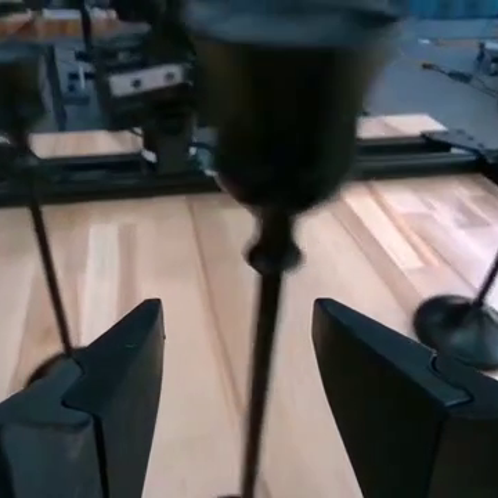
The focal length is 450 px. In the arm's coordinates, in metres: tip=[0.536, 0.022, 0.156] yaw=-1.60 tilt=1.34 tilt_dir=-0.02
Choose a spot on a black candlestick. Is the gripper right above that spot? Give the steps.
Black candlestick: pixel (270, 165)
Going straight down, the gripper lands at: (246, 442)
Error right in the image: about 0.001 m
Error up in the image: about -0.017 m, ignoring height (the point only appears above the landing spot because of the viewpoint)
Image right, in the arm's axes = (cos(yaw), sin(yaw)) = (cos(-1.60), sin(-1.60)) = (-0.029, -1.000)
Image up, in the arm's axes = (-sin(yaw), cos(yaw)) = (1.000, -0.029)
Move = error right * image right + error up * image up = 0.001 * (-0.029, -1.000) + (-0.017) * (1.000, -0.029) = (-0.017, -0.001) m
Goal = tip + move = (0.536, 0.022) + (-0.017, -0.001) = (0.519, 0.021) m
Distance to move = sqrt((-0.017)^2 + (-0.001)^2) = 0.017 m
Lined up (within 0.02 m)? 0.017 < 0.02, so yes
